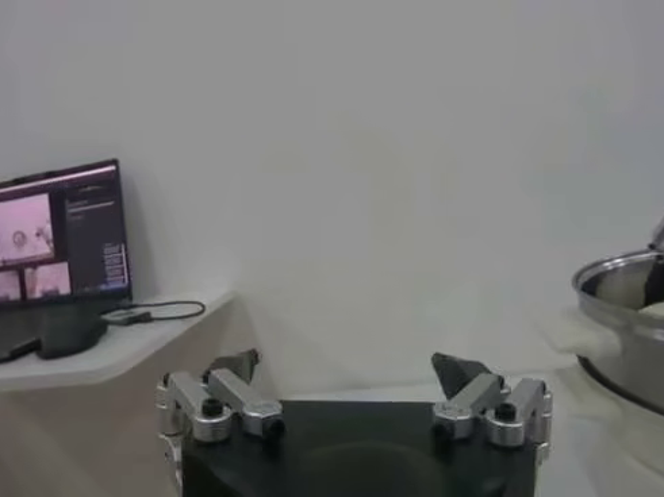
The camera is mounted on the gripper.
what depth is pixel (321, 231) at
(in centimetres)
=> Approximately 74.6 centimetres.
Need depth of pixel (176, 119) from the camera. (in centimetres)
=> It's about 76.6 centimetres away.
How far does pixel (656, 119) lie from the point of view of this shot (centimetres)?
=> 64.0 centimetres or so.
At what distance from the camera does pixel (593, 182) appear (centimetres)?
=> Pixel (593, 182) sits about 66.6 centimetres away.
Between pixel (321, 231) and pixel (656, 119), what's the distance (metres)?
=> ~0.524 metres
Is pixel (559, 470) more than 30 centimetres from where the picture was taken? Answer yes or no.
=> Yes
